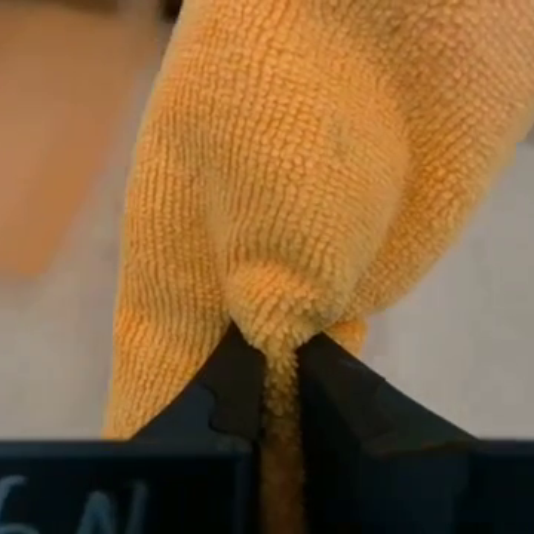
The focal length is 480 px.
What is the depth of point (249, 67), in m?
0.092
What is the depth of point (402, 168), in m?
0.100
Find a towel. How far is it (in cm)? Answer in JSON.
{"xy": [341, 110], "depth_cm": 9.2}
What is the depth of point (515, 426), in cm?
24.7
